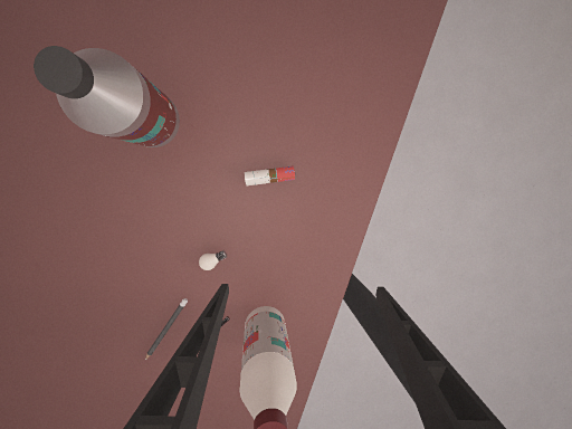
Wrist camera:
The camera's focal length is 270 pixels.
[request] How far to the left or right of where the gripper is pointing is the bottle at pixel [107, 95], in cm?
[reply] left: 14.6 cm
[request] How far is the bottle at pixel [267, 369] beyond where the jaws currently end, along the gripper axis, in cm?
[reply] about 7.6 cm
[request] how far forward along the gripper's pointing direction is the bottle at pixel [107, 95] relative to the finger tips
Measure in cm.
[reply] about 13.1 cm
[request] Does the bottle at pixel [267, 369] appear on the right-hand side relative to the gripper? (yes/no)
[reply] no
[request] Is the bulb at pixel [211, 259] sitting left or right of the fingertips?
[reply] left
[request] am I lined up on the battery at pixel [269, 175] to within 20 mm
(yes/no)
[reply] no
